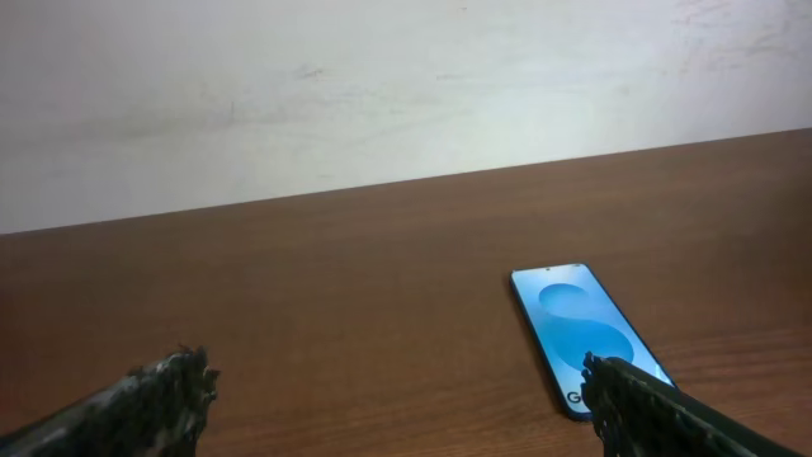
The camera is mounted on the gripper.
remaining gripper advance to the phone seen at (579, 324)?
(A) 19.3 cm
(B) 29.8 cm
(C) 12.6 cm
A
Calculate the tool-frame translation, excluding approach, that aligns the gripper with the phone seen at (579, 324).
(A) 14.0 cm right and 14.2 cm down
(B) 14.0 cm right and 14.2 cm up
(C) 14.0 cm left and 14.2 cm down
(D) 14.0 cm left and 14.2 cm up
A
